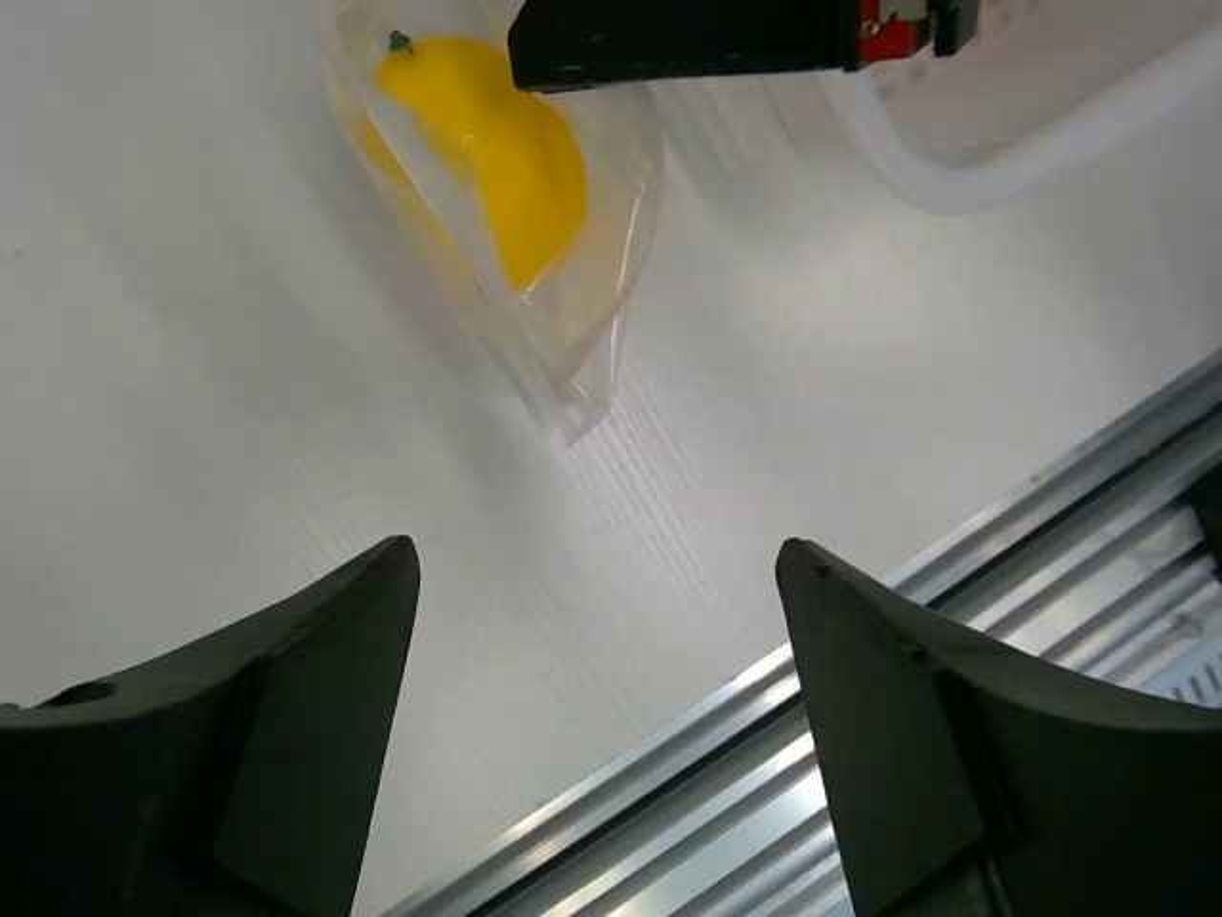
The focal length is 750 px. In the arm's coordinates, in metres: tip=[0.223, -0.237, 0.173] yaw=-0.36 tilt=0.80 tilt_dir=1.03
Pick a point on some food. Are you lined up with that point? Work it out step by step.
Food: at (493, 132)
Going straight down, the gripper lands at: (533, 477)
Error right in the image ≈ -0.020 m
Error up in the image ≈ 0.109 m
Image right, in the arm's axes = (cos(yaw), sin(yaw)) = (cos(-0.36), sin(-0.36)) = (0.936, -0.352)
Image up, in the arm's axes = (-sin(yaw), cos(yaw)) = (0.352, 0.936)
Move = error right × image right + error up × image up = -0.020 × (0.936, -0.352) + 0.109 × (0.352, 0.936) = (0.020, 0.109) m
New position = tip + move = (0.223, -0.237) + (0.020, 0.109) = (0.243, -0.128) m
Distance to move = √(0.020² + 0.109²) = 0.111 m
Lined up (within 0.02 m)? 0.111 ≥ 0.02, so no
